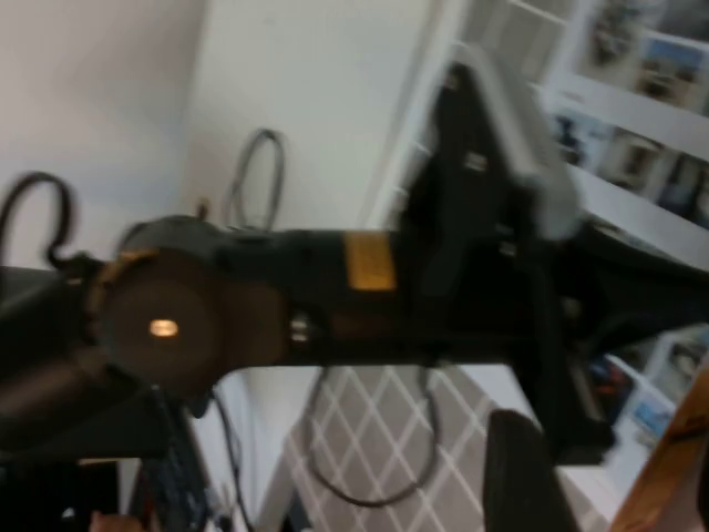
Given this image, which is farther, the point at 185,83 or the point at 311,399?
the point at 185,83

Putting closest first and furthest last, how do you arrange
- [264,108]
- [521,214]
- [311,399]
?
[521,214]
[311,399]
[264,108]

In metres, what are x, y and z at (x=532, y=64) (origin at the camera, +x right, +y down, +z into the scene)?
(0.117, -0.140, 0.439)

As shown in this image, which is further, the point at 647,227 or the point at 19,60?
the point at 19,60

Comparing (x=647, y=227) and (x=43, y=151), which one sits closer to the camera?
(x=647, y=227)

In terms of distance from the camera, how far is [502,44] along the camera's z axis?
46.5 centimetres

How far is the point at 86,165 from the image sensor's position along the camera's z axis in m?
1.22

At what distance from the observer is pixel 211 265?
258 millimetres

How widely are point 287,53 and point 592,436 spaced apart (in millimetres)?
640

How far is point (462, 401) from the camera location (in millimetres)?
461

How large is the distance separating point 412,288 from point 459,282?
0.060ft

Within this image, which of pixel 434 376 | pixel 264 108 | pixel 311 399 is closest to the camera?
pixel 434 376

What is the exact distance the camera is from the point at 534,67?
437mm

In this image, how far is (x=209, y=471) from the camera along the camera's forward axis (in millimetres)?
847

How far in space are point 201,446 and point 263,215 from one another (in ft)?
1.06

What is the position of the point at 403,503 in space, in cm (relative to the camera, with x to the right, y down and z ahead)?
(3.8, 16.6, 50.0)

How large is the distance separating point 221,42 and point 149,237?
79.8 centimetres

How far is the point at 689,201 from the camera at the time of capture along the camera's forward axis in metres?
0.33

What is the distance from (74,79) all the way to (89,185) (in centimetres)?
19.7

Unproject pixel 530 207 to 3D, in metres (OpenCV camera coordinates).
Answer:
(0.061, -0.025, 0.230)

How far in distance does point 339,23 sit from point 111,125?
666 mm

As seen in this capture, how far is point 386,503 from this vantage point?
51.8 centimetres

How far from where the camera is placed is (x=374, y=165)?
587 mm
